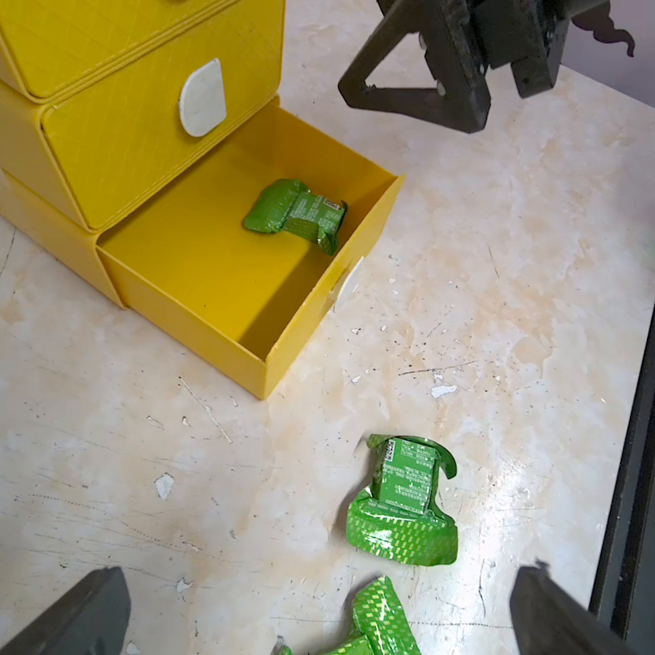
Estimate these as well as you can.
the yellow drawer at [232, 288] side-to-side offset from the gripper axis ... left: 6.0 cm
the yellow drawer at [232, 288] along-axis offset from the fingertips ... 25.4 cm
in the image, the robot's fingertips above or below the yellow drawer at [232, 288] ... below
